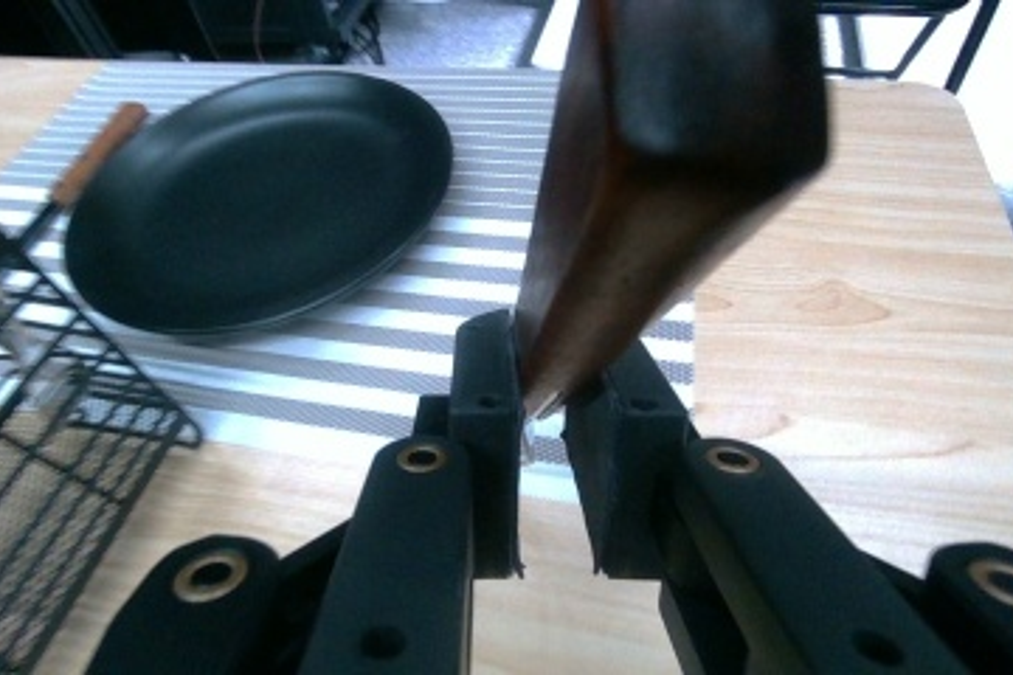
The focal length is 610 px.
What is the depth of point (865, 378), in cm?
25.2
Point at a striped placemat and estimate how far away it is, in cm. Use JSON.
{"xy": [313, 383], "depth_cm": 28.1}
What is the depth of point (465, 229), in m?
0.330
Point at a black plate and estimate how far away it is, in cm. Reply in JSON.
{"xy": [263, 201], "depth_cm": 34.8}
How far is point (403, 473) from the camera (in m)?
0.070
